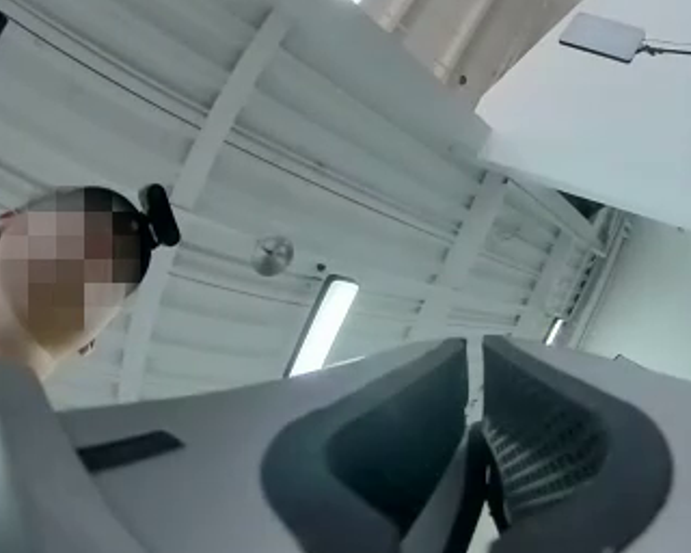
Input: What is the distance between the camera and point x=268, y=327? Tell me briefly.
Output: In this image, the depth of point x=268, y=327 is roughly 230.9 centimeters.
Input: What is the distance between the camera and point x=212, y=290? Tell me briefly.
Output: In this image, the depth of point x=212, y=290 is roughly 202.2 centimeters.
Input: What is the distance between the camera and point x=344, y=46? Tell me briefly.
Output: In this image, the depth of point x=344, y=46 is roughly 142.7 centimeters.
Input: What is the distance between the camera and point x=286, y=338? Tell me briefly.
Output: In this image, the depth of point x=286, y=338 is roughly 240.6 centimeters.
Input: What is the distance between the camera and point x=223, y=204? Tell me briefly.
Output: In this image, the depth of point x=223, y=204 is roughly 181.2 centimeters.
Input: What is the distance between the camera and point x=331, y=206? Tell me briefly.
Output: In this image, the depth of point x=331, y=206 is roughly 207.8 centimeters.
